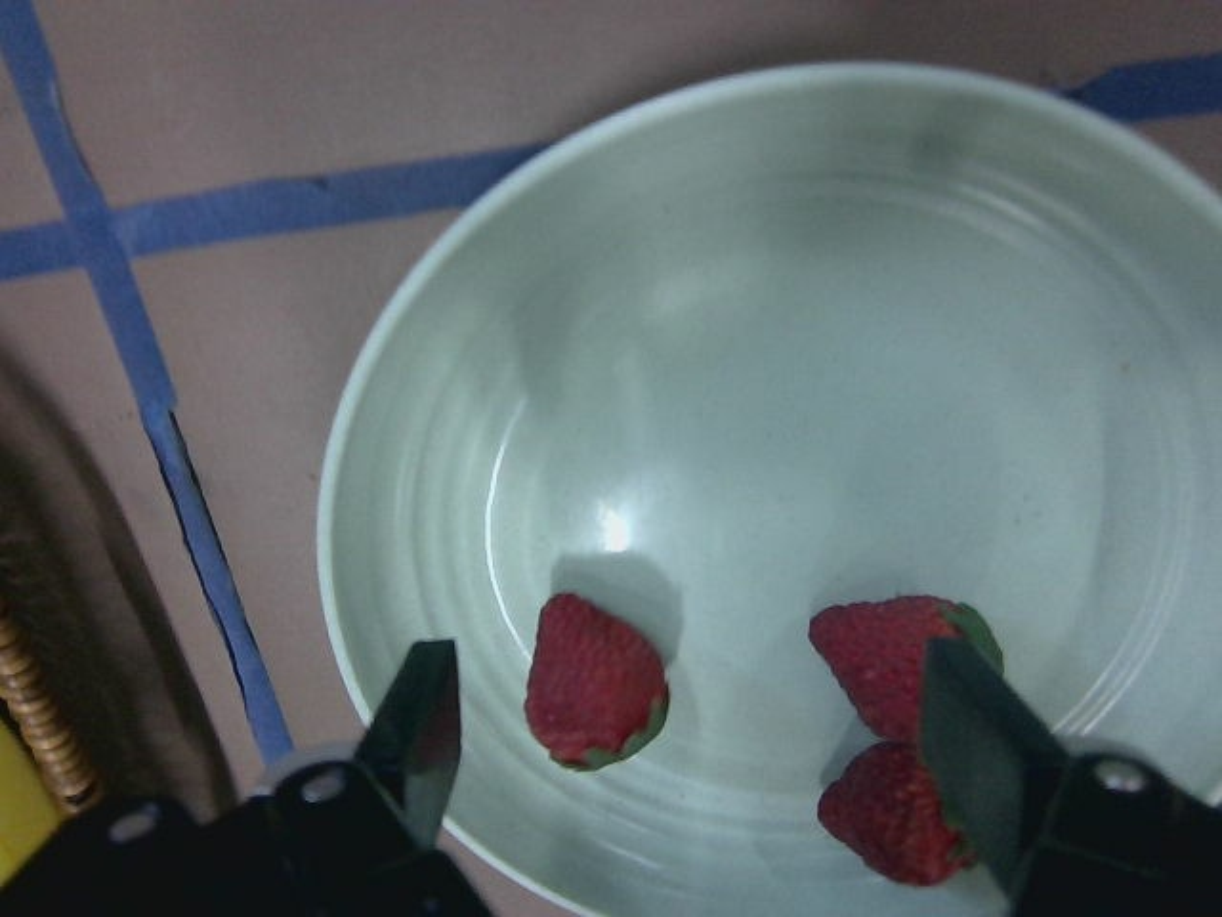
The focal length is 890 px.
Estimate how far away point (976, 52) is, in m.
0.156
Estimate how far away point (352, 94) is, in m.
0.166
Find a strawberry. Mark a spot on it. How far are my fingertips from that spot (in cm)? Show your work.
Where the fingertips would meet: at (690, 671), depth: about 15.9 cm
Strawberry: at (596, 686), depth: about 19.1 cm
Ahead = object depth - fingertip depth = 19.1 - 15.9 = 3.2 cm
Right of the fingertips: about -1.8 cm
Down from the fingertips: about 1.1 cm
Straight-line distance = sqrt(ahead^2 + right^2 + down^2) = sqrt(3.2^2 + (-1.8)^2 + 1.1^2) = 3.8 cm
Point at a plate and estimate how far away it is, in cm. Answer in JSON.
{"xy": [804, 339], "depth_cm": 17.4}
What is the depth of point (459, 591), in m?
0.198
